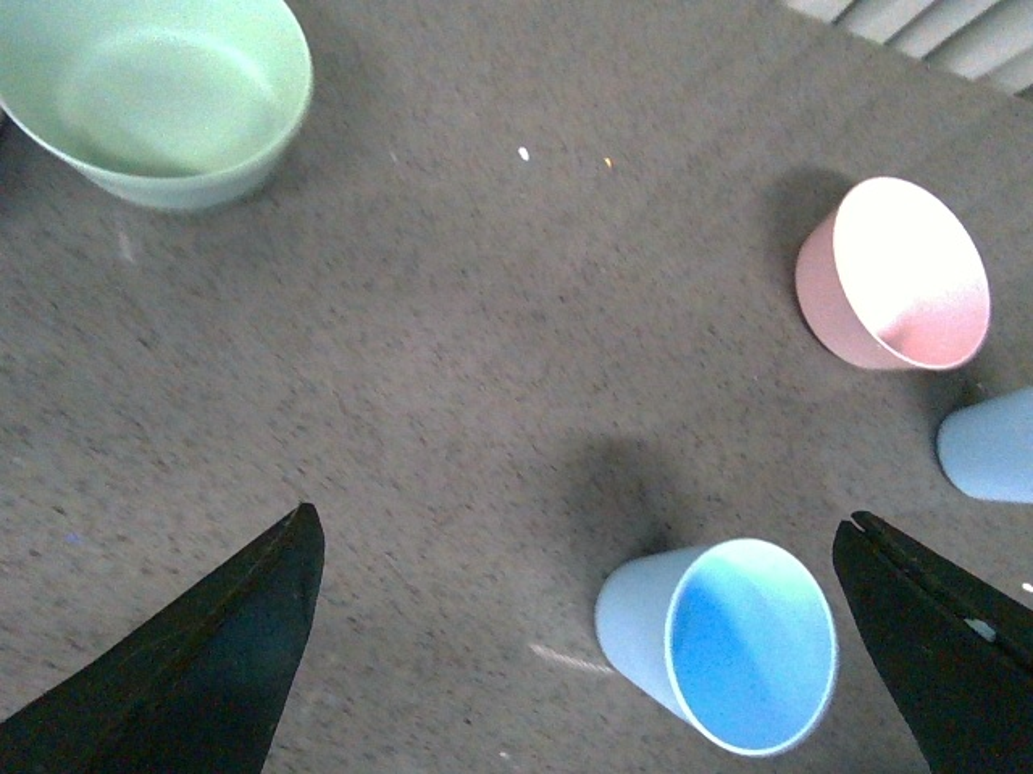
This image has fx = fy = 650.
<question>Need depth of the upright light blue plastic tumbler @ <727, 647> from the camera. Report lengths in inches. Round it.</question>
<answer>11 in</answer>
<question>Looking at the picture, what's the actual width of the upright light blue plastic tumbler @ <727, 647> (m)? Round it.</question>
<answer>0.09 m</answer>
